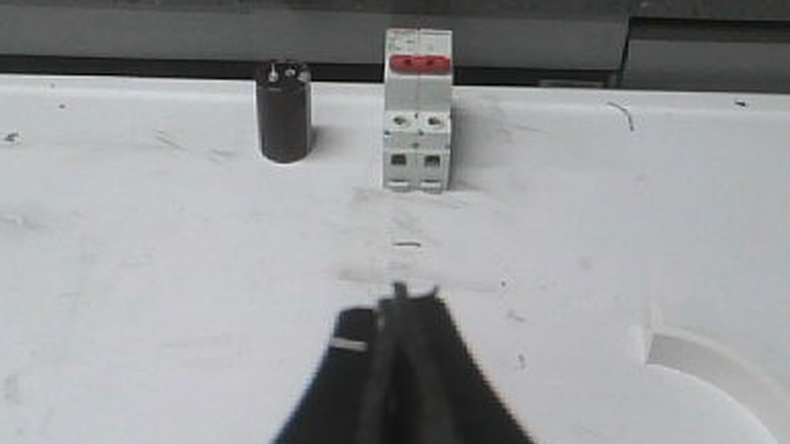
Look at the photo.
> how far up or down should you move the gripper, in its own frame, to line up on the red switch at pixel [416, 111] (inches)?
down 4.6 in
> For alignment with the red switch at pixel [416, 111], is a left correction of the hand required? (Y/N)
N
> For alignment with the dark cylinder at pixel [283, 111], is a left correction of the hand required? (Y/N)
Y
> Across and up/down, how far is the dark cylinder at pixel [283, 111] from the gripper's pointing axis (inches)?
left 2.2 in; down 4.8 in
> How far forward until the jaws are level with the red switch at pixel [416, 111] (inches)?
15.4 in
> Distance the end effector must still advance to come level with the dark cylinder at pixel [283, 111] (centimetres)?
40.6 cm
